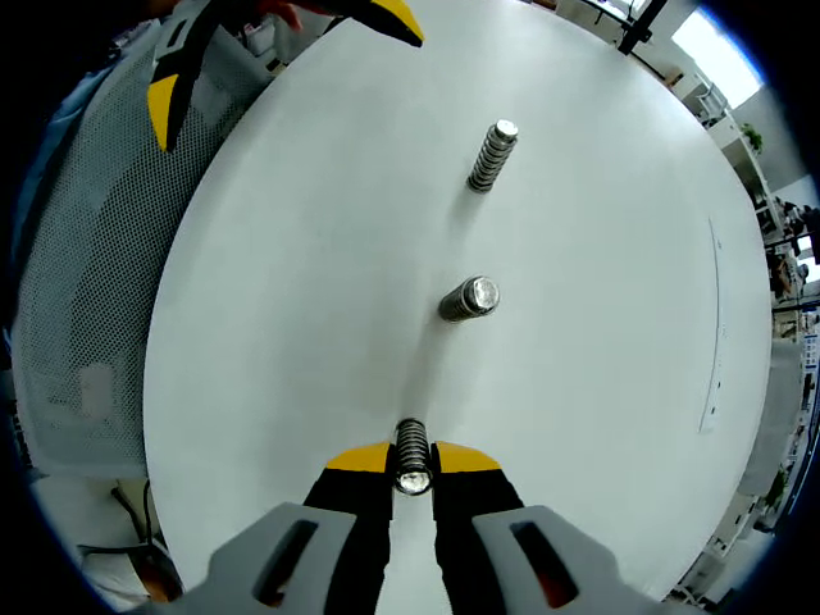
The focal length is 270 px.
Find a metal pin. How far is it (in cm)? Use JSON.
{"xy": [477, 295], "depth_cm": 9.4}
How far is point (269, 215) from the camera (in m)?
0.15
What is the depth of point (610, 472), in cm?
14.9
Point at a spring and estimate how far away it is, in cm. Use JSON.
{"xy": [502, 135], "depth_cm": 10.3}
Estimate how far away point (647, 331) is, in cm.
15.9
